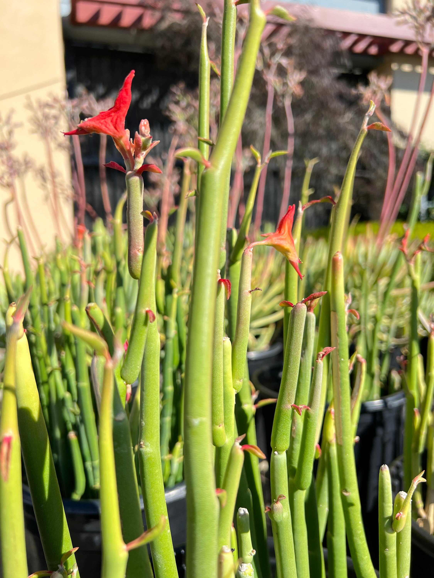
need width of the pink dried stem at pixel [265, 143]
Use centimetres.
about 0.7 centimeters
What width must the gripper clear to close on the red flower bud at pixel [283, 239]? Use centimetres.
about 1.7 centimeters
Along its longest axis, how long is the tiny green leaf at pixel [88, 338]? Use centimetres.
about 1.7 centimeters
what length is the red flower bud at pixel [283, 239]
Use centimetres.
about 2.8 centimeters
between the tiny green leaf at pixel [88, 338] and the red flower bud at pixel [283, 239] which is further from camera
the red flower bud
